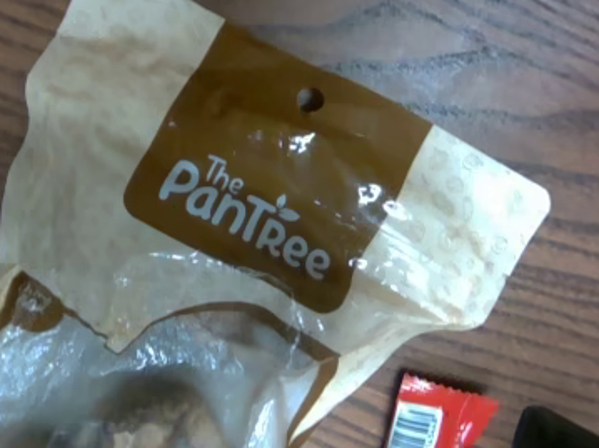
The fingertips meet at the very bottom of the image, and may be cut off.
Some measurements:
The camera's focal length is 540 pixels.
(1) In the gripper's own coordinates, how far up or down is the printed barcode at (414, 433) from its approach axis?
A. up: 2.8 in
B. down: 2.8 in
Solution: B
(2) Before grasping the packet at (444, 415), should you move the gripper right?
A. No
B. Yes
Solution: B
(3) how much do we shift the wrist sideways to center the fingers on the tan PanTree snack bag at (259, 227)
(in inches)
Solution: right: 0.4 in
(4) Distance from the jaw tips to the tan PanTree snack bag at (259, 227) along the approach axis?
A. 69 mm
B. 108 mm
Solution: A
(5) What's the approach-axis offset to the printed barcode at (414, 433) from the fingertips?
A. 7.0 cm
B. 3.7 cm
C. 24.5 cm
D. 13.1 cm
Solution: A
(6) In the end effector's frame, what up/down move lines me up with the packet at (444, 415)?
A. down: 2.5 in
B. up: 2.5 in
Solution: A
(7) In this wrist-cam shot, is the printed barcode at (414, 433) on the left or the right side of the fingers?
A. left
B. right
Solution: B
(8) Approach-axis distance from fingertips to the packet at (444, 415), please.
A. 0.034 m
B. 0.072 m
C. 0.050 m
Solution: B
